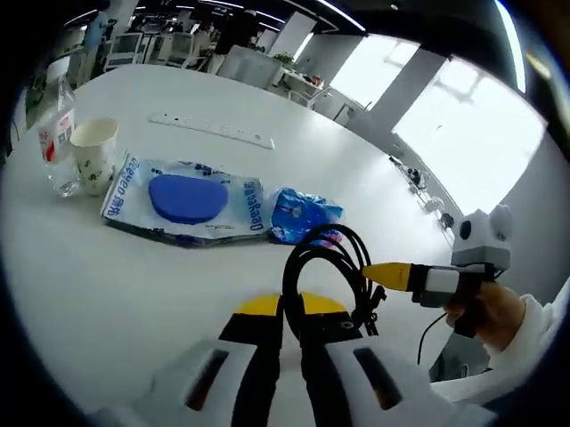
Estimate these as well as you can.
the depth at the point at x=224, y=137?
a: 0.562 meters
b: 0.356 meters
c: 0.888 meters
b
Ranking the point at x=172, y=161 and the point at x=365, y=108 by distance from the camera, which comes out farther?
a: the point at x=172, y=161
b: the point at x=365, y=108
b
For this image, determine the depth of the point at x=134, y=237.
a: 0.298 meters
b: 0.041 meters
c: 0.153 meters
d: 0.079 meters
c
For the log: distance between the point at x=134, y=237 and the point at x=172, y=161?
a: 0.276 meters
b: 0.061 meters
c: 0.130 meters
c
